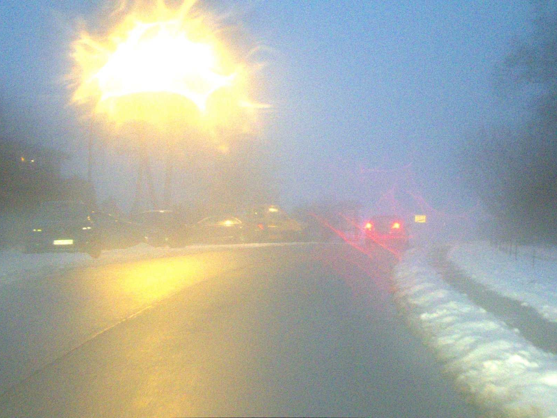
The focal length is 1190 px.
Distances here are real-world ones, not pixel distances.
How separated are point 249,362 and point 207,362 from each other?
0.38 m

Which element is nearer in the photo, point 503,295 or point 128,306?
point 128,306

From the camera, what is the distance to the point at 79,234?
104ft

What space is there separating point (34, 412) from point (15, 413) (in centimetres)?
16

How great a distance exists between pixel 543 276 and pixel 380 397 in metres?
10.9

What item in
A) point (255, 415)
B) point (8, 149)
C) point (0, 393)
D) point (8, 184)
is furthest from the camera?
point (8, 149)

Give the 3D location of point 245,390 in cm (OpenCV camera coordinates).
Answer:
(-26, 145, 960)

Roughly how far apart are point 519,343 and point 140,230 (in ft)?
95.2

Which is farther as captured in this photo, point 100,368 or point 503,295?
point 503,295

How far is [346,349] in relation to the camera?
11.9m

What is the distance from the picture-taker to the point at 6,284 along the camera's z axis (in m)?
20.2

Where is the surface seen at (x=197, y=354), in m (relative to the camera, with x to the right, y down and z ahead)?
(-0.78, 1.38, 11.45)

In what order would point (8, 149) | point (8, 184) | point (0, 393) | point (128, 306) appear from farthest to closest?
1. point (8, 149)
2. point (8, 184)
3. point (128, 306)
4. point (0, 393)

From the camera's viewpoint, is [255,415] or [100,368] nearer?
[255,415]

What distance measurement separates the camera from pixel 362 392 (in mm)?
9411

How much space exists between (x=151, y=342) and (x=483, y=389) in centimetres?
429

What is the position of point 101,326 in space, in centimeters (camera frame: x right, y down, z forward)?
(-208, 137, 1397)

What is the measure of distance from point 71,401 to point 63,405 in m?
0.25

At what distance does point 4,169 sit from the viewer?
42.8 m

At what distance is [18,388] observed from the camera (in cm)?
931

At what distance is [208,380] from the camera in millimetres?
9987

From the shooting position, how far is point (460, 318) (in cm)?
1336

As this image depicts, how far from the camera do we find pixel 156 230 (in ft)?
127
